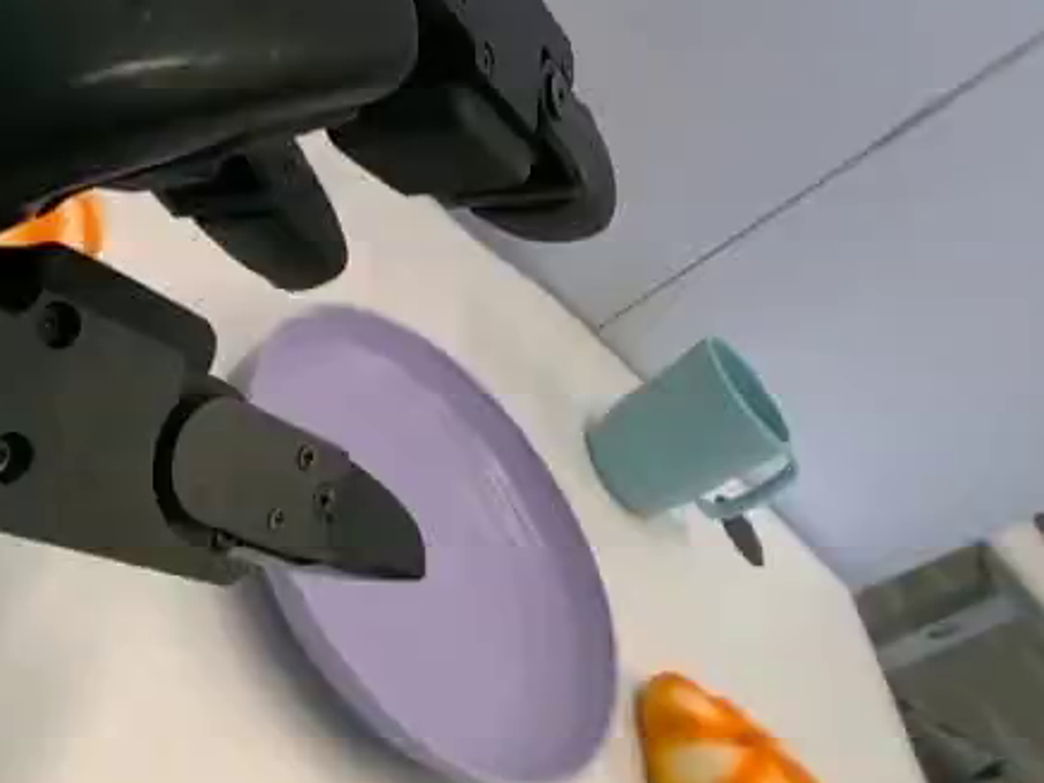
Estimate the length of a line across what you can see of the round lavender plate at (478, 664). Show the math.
Physical size: about 19.2 cm
Opposite edges: (287, 325), (555, 780)
Apparent size = sqrt((555 - 287)^2 + (780 - 325)^2) = 528 px
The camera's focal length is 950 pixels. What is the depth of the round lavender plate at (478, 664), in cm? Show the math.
Depth = focal length * physical size / apparent size = 950 * 19.2 / 528 = 34.5 cm
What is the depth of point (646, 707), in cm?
43.4
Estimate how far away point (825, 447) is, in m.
0.753
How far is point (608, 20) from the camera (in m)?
0.559
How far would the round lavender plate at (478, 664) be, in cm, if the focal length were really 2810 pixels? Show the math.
Depth = focal length * physical size / apparent size = 2810 * 19.2 / 528 = 102.2 cm
